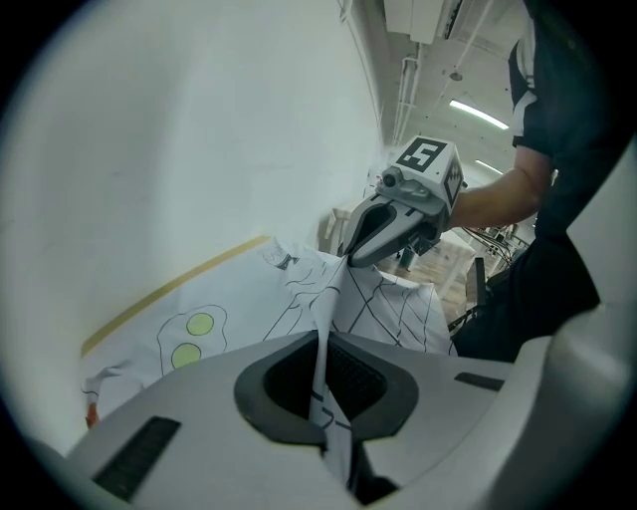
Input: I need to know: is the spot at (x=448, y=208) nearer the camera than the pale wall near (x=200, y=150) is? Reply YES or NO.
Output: YES
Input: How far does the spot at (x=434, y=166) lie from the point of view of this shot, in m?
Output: 0.127 m
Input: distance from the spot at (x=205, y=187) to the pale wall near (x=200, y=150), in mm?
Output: 87 mm
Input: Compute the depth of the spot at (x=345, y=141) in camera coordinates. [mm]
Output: 1067 mm
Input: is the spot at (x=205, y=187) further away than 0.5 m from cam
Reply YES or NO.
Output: NO
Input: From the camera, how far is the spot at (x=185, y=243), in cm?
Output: 28.5 cm
